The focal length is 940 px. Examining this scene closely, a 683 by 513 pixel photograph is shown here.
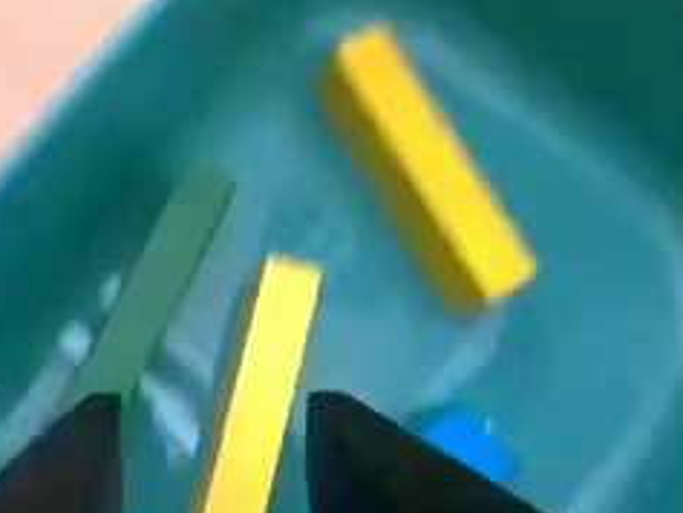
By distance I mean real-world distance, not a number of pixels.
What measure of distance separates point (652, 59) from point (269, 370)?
124mm

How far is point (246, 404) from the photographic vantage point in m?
0.225

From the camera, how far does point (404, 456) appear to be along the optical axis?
0.290 feet

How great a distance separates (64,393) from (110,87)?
7.6cm

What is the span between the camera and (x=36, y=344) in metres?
0.231

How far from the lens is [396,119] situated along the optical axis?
247mm

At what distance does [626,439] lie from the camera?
0.890ft

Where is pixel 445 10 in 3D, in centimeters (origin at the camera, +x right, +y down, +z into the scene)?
(2.7, -6.8, 27.3)

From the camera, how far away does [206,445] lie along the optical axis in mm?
238

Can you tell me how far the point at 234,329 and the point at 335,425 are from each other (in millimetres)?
153

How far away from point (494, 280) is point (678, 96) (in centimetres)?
6.8

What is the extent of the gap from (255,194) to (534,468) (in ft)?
0.339

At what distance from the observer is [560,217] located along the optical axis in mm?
280

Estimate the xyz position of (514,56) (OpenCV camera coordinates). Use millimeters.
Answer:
(46, -56, 277)

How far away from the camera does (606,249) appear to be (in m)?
0.282

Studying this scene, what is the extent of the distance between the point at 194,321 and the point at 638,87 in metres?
0.131

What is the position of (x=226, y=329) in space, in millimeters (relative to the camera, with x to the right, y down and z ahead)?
(-31, 19, 247)

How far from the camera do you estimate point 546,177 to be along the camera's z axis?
28.1cm
